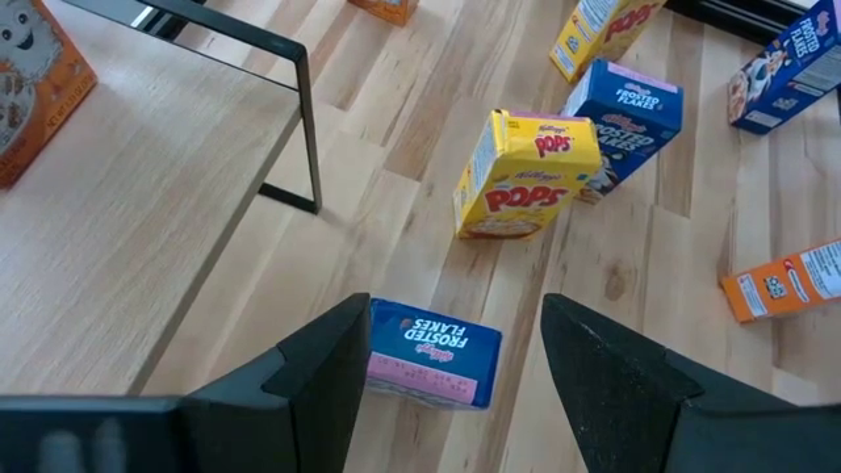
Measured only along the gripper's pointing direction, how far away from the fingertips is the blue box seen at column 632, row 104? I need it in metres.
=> 0.222
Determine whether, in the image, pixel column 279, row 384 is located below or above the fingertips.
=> Below
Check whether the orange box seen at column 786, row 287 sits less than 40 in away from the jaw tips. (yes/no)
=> Yes
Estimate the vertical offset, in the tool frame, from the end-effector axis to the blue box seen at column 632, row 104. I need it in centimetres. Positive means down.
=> -4.3
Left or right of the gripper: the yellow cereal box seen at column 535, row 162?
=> right
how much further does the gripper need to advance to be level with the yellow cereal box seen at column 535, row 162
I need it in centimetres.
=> 18.0
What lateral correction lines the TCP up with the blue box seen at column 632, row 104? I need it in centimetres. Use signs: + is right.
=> 13.9
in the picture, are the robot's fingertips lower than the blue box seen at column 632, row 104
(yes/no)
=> Yes
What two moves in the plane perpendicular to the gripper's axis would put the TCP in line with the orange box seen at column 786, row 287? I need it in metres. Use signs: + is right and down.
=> (0.284, 0.097)
